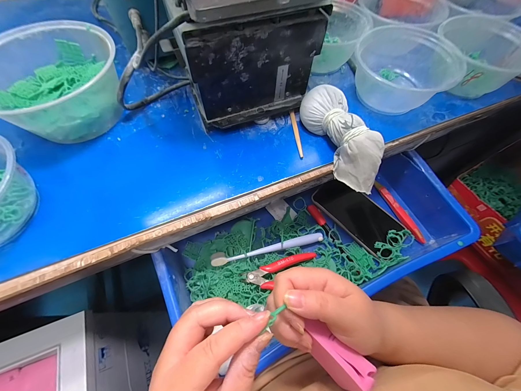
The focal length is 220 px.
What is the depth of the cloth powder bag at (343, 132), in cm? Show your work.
Edge pixels: (303, 96), (376, 176)
Actual size parallel to the image plane: about 13.4 cm
Size in the image = sqrt((376 - 303)^2 + (176 - 96)^2) = 108 px
Distance = focal length * actual size / size in the image = 220 * 13.4 / 108 = 27.3 cm
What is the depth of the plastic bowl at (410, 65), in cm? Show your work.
Edge pixels: (355, 71), (466, 71)
Actual size parallel to the image plane: about 16.1 cm
Size in the image = 466 - 355 = 111 px
Distance = focal length * actual size / size in the image = 220 * 16.1 / 111 = 31.9 cm
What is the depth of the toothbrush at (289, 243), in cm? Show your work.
Edge pixels: (210, 261), (322, 234)
Actual size parallel to the image plane: about 18.4 cm
Size in the image = sqrt((322 - 210)^2 + (261 - 234)^2) = 115 px
Distance = focal length * actual size / size in the image = 220 * 18.4 / 115 = 35.2 cm
